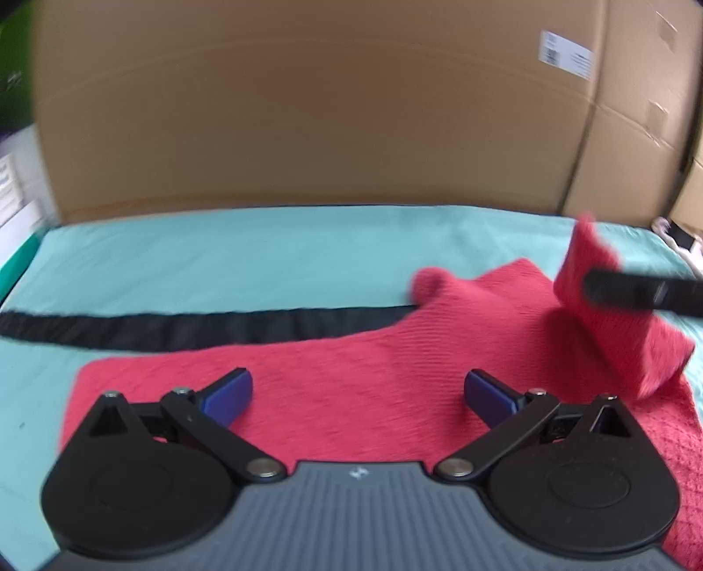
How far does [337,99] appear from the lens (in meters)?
0.268

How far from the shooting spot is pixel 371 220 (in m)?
0.315

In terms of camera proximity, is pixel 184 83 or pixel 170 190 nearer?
pixel 184 83

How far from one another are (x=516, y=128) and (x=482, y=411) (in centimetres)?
32.2

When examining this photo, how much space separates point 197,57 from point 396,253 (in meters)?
0.263

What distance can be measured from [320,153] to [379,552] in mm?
322

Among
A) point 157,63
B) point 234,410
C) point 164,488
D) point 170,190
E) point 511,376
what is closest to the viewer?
point 164,488

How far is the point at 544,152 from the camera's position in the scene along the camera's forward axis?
327 millimetres

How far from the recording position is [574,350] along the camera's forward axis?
171 millimetres

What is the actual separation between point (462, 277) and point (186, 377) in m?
0.214

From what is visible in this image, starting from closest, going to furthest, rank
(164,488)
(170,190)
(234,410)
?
1. (164,488)
2. (234,410)
3. (170,190)

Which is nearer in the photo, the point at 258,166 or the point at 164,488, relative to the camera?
the point at 164,488

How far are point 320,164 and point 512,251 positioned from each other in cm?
21.1

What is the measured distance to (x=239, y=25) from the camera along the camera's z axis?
201 millimetres

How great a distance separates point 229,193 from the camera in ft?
1.025

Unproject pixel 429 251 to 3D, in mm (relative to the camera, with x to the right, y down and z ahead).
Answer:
(60, -37, 283)

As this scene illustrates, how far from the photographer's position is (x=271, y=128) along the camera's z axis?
0.276 metres

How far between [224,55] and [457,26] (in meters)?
0.220

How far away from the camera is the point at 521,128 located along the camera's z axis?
30.5cm

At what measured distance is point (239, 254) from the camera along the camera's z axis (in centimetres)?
25.6

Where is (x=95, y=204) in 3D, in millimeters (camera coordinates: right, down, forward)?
(-313, -105, 278)

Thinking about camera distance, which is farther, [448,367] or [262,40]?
[262,40]

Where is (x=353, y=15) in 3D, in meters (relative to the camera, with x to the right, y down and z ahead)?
(-0.007, -0.248, 0.213)
